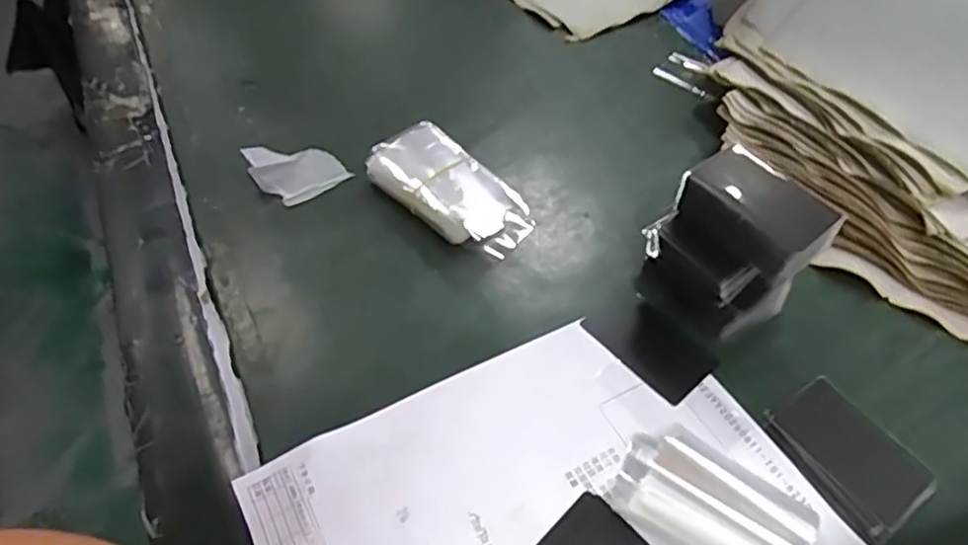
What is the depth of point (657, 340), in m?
0.454
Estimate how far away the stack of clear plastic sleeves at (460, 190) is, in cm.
51.6
